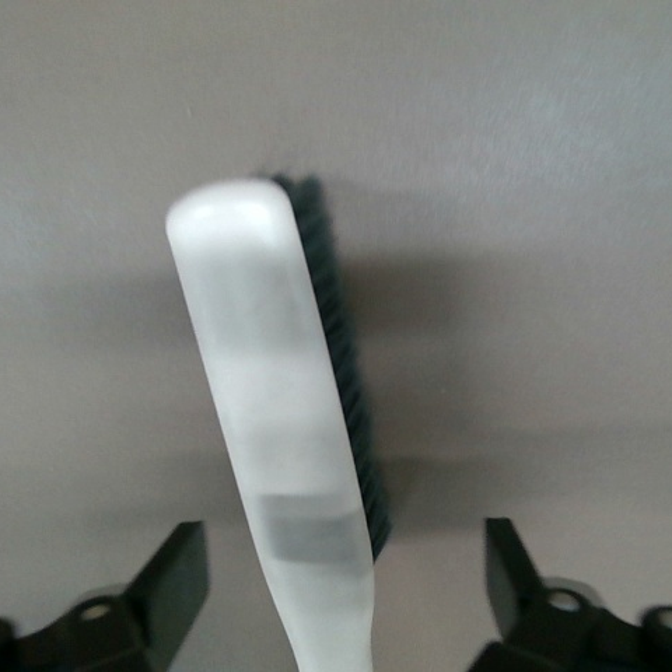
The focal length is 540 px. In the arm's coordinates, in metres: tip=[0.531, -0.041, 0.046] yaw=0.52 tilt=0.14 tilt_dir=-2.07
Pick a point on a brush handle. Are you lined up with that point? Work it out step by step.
Brush handle: pixel (233, 234)
Spot straight below the gripper: (356, 502)
Error right in the image: about -0.032 m
Error up in the image: about 0.090 m
Image right, in the arm's axes = (cos(yaw), sin(yaw)) = (cos(0.52), sin(0.52)) = (0.868, 0.497)
Image up, in the arm's axes = (-sin(yaw), cos(yaw)) = (-0.497, 0.868)
Move = error right * image right + error up * image up = -0.032 * (0.868, 0.497) + 0.090 * (-0.497, 0.868) = (-0.073, 0.062) m
Target = tip + move = (0.531, -0.041) + (-0.073, 0.062) = (0.458, 0.021) m
Length of the move = sqrt((-0.073)^2 + 0.062^2) = 0.096 m
Lined up (within 0.02 m)? 0.096 >= 0.02, so no
